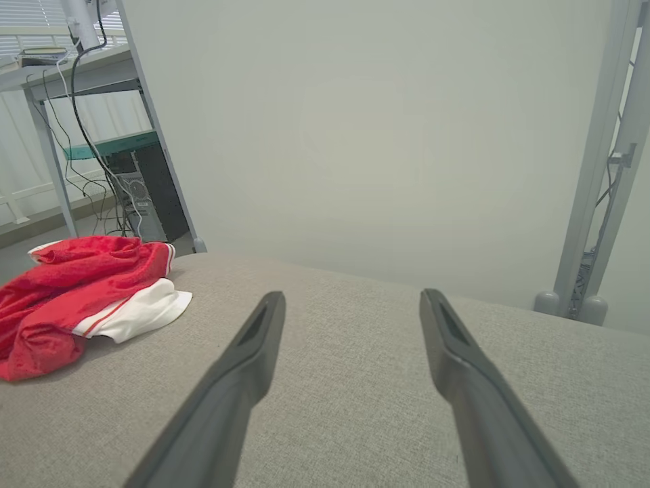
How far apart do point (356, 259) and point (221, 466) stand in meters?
0.735

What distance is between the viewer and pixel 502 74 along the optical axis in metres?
0.489

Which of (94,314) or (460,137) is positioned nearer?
(94,314)

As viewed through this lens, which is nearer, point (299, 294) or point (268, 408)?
point (268, 408)

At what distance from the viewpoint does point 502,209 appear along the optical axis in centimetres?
57.0

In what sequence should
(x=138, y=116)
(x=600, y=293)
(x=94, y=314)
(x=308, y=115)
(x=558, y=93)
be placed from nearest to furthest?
(x=94, y=314)
(x=558, y=93)
(x=600, y=293)
(x=308, y=115)
(x=138, y=116)

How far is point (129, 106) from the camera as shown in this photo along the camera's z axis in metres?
2.613

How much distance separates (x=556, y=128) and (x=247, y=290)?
51.0 centimetres

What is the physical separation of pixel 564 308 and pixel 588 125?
0.322 metres

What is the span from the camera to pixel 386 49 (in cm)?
56.4

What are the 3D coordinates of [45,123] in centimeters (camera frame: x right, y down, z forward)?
(-112.4, -48.6, 139.3)

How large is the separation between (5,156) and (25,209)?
1.283 feet

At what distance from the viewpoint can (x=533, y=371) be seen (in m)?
0.278

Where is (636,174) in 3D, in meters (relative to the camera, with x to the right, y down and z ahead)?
(0.454, -0.102, 0.452)

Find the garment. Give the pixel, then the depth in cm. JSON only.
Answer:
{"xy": [65, 305], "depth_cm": 36.4}

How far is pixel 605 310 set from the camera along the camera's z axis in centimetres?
54.6

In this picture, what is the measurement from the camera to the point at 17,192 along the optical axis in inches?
96.42

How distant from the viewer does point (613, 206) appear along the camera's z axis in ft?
1.587
